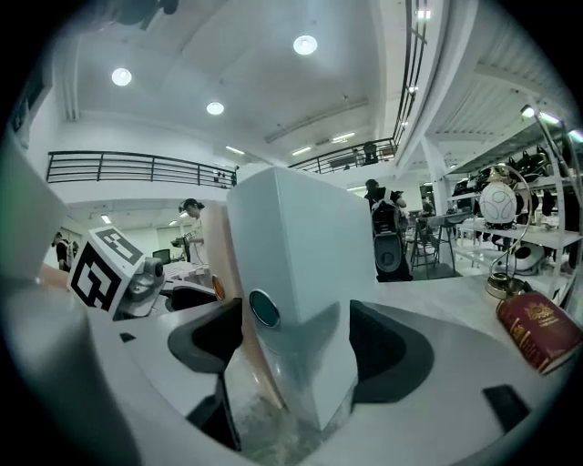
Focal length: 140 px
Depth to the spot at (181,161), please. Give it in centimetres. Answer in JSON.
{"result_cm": 328}
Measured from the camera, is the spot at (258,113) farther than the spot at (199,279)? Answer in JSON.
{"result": true}
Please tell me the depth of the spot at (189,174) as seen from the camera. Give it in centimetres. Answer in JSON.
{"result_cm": 360}
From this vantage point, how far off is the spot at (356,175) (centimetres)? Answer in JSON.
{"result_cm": 451}
